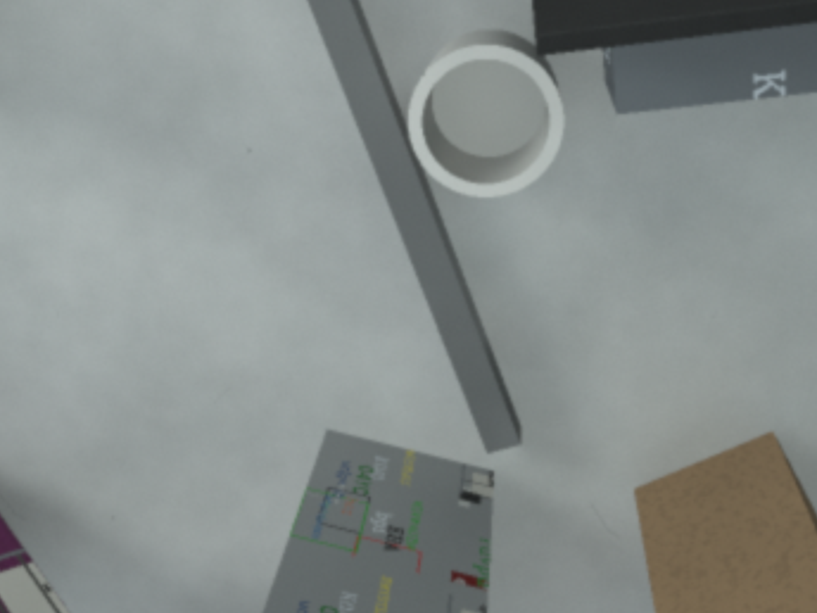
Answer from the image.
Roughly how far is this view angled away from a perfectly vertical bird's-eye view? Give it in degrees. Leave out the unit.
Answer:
25
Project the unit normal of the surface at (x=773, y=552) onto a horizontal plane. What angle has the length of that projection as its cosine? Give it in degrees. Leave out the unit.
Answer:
0
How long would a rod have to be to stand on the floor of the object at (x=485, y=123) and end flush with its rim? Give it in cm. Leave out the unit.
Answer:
2.6
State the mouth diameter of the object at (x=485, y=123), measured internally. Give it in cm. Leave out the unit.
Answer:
3.4
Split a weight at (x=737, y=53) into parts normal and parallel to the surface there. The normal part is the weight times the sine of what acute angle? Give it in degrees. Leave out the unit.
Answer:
90
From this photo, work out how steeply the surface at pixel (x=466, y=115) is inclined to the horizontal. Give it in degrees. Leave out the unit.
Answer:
0
